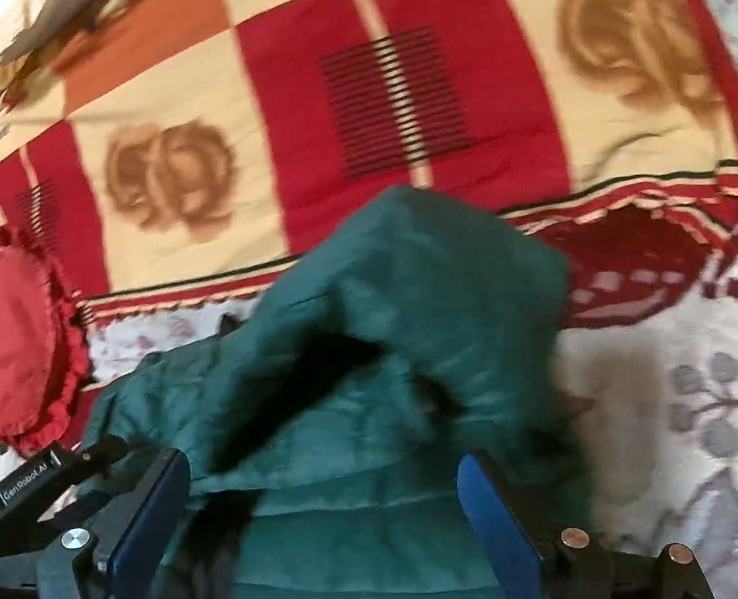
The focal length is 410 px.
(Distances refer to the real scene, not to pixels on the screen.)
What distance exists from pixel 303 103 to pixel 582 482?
1.230 ft

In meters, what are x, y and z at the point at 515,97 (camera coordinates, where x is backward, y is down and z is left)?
(-0.311, -0.179, -0.132)

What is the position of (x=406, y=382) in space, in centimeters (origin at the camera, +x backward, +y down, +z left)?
(-21.5, 4.4, -2.1)

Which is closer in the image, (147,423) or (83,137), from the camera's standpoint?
(147,423)

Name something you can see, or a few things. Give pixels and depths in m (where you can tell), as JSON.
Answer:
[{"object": "jacket", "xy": [381, 578], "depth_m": 0.162}, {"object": "blanket", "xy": [381, 72], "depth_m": 0.338}, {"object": "bedspread", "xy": [723, 407]}]

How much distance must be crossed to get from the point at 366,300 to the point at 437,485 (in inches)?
4.04

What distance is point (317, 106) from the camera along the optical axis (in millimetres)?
357

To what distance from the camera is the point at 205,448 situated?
8.75 inches

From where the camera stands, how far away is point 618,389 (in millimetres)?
213

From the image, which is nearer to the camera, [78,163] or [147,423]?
[147,423]

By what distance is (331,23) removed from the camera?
0.327m

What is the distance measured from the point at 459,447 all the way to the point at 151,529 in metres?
0.165

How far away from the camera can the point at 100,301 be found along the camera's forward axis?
0.465 metres

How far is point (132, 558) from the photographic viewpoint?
0.059 meters

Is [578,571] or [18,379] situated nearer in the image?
[578,571]

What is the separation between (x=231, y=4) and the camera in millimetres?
324

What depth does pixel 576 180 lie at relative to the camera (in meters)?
0.308

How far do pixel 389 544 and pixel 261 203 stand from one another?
0.328m
